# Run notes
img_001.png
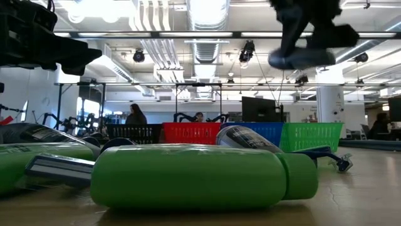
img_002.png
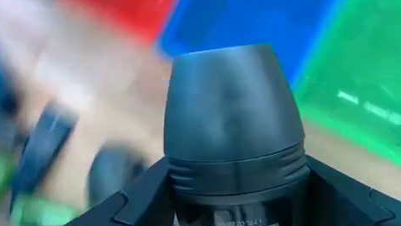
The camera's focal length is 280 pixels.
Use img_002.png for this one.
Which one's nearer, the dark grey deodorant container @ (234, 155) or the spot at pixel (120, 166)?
dark grey deodorant container @ (234, 155)

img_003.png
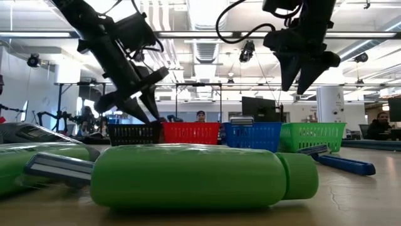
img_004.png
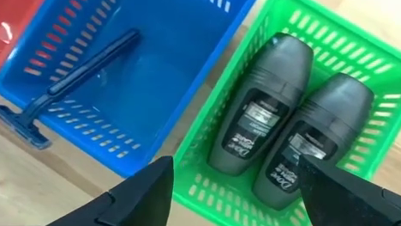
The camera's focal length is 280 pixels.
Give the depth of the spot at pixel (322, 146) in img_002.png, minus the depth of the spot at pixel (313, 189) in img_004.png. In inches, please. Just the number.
5.9

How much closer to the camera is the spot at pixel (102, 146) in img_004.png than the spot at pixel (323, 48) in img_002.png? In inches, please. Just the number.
2.1

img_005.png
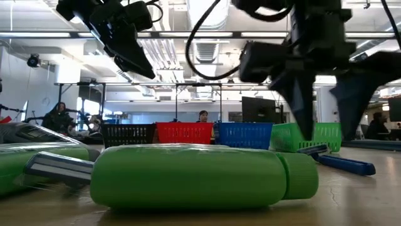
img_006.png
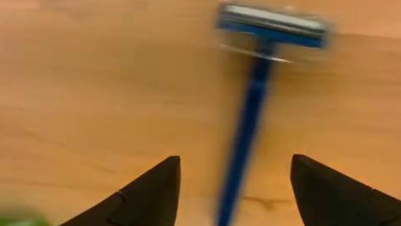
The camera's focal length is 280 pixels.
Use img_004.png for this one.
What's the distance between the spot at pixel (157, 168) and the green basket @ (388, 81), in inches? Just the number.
7.0

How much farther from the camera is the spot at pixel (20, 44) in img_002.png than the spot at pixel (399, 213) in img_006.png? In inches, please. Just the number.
11.9

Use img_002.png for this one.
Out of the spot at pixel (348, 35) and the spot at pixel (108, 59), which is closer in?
spot at pixel (348, 35)

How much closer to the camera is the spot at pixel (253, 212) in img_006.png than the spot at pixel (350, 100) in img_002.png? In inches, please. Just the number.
3.1

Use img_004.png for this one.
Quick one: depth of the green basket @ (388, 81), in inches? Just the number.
7.3

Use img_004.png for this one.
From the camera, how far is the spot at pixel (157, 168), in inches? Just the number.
3.6

